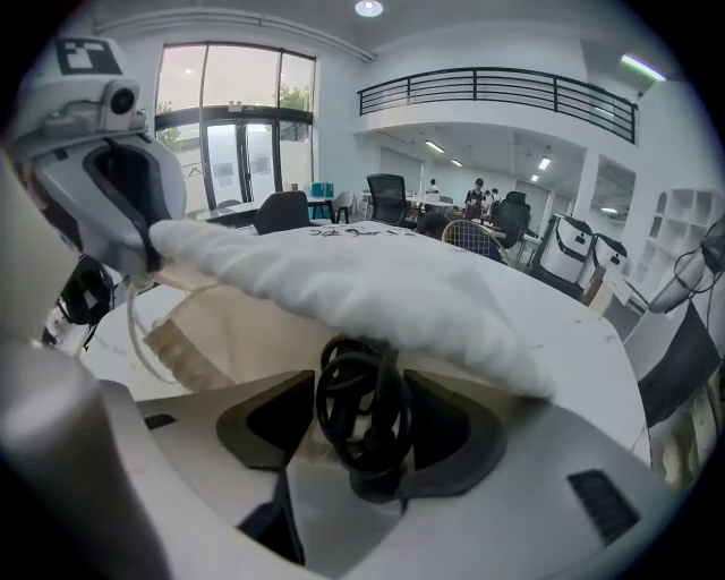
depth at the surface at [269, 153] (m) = 3.10
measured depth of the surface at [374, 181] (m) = 1.76
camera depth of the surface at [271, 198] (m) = 0.97
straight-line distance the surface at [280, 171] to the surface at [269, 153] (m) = 0.51
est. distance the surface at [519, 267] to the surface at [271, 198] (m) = 3.59
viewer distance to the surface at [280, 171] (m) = 3.46
